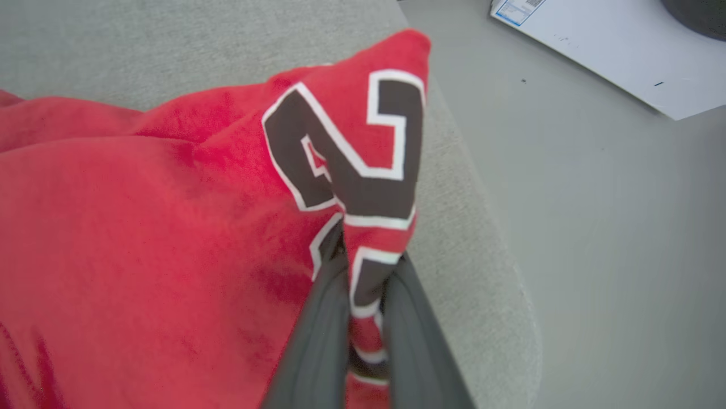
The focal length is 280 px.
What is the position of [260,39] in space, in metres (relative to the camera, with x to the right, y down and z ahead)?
(-0.062, -0.100, 0.169)

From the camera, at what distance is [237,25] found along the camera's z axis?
0.167m

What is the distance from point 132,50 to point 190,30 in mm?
34

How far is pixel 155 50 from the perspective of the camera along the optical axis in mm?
154

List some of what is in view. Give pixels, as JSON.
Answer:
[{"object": "garment", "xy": [142, 226]}, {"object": "white panel", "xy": [613, 51]}]

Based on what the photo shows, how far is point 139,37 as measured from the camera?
15.4cm

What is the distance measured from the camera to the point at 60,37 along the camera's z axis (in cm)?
14.4

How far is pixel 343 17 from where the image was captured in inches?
7.35

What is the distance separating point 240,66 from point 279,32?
35 millimetres

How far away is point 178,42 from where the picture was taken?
0.158 m

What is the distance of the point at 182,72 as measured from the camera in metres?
0.155

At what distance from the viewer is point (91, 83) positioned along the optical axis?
0.143 metres

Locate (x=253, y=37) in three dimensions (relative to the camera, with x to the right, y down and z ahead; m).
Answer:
(-0.067, -0.101, 0.168)
